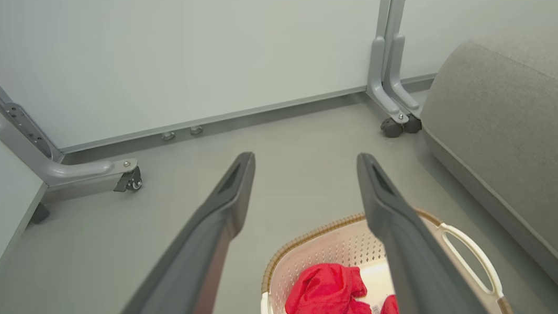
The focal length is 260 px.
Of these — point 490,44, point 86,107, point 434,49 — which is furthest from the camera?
point 434,49

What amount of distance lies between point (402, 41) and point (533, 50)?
427 mm

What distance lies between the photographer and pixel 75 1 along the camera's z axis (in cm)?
56.7

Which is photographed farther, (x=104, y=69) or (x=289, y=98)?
(x=289, y=98)

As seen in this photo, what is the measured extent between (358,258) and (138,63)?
0.702m

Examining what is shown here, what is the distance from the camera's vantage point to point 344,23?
72.4cm

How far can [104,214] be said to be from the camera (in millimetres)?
691

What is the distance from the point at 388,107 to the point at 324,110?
232mm

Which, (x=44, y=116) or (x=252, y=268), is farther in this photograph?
(x=44, y=116)

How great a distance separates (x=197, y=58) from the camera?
699 mm

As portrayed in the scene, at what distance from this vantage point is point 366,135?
0.814 metres

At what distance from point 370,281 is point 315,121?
1.814 feet

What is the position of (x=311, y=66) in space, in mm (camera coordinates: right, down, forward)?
(100, -276, 785)

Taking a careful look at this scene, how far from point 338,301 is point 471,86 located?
1.545 ft

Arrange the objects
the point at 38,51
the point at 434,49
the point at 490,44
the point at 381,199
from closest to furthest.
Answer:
the point at 381,199
the point at 490,44
the point at 38,51
the point at 434,49

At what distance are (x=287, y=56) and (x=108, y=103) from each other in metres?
0.510

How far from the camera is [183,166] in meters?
0.795

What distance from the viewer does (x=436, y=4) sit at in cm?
74.1

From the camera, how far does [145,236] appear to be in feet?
2.064

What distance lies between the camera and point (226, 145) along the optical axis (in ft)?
2.771

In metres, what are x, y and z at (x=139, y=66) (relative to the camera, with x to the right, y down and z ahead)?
(-0.355, -0.231, 0.682)

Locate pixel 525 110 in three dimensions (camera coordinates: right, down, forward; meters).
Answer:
(0.407, -0.079, 0.382)

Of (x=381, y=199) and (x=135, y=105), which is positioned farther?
(x=135, y=105)
